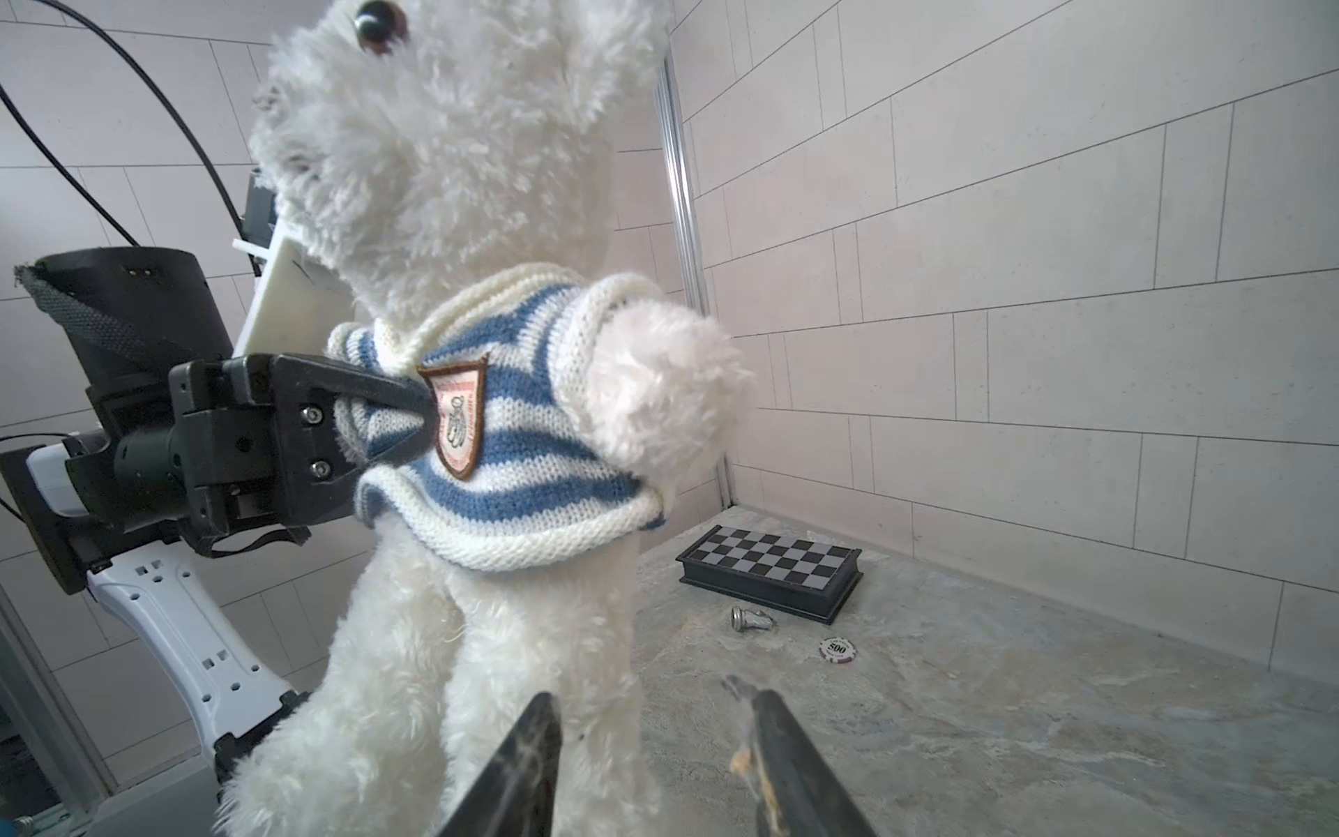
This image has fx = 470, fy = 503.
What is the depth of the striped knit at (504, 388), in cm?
13.8
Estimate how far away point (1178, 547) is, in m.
0.474
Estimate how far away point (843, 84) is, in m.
0.612
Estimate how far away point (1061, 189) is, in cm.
47.1
